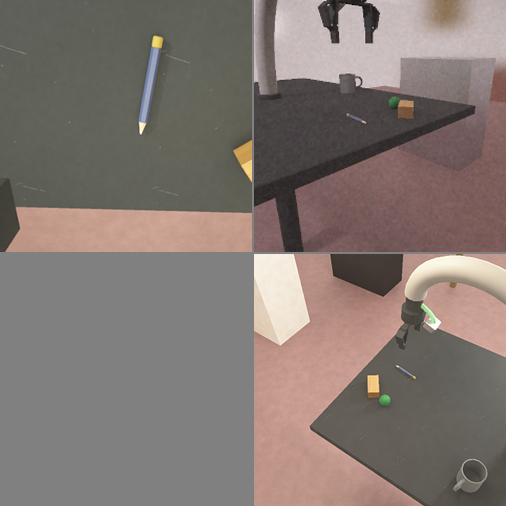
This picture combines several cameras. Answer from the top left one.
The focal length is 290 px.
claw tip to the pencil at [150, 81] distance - 19 centimetres
